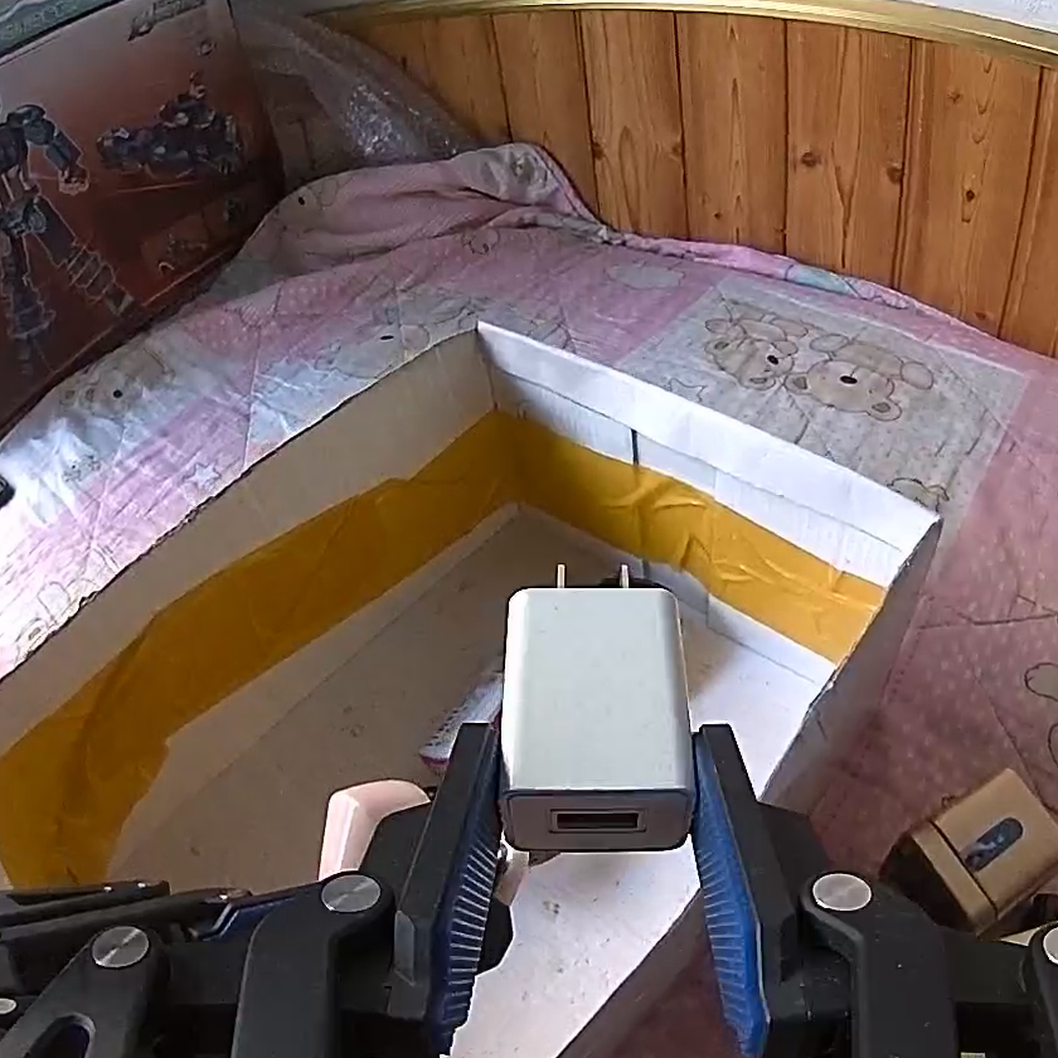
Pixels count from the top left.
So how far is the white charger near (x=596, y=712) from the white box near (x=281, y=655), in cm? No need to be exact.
26 centimeters
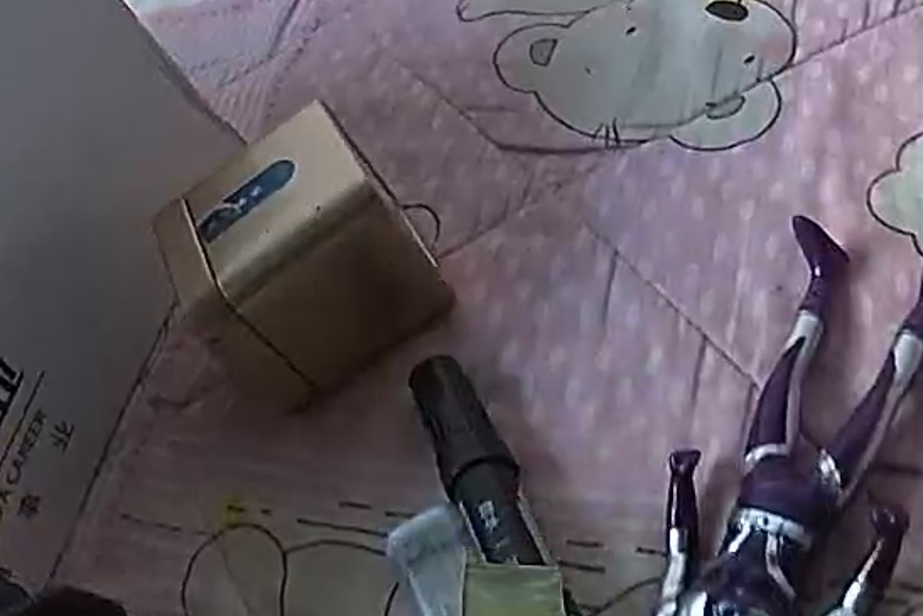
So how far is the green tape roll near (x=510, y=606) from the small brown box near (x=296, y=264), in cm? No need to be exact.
13 centimeters
